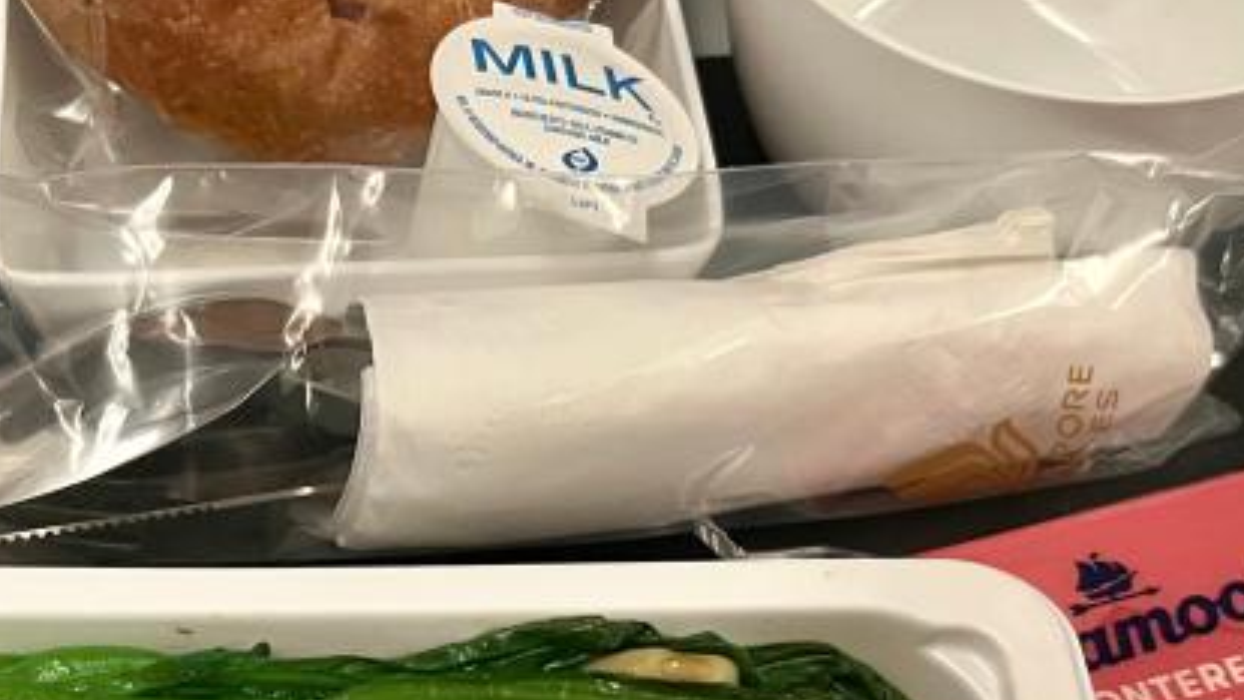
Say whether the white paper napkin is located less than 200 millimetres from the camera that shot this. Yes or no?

No

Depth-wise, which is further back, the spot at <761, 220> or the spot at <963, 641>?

The spot at <761, 220>

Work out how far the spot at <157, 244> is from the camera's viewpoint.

309 millimetres

